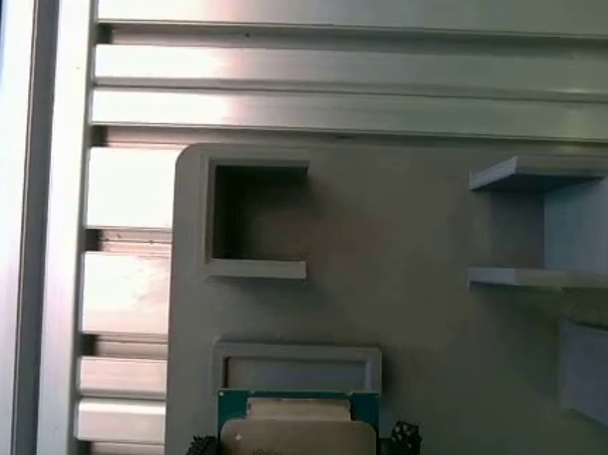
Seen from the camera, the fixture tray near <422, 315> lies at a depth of 20.6 centimeters.
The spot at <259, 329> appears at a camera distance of 20.3 centimeters.
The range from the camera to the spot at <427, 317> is 20.6 centimeters.
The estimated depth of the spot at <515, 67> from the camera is 21.9 centimeters.
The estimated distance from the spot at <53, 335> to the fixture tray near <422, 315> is 13.8 centimeters.
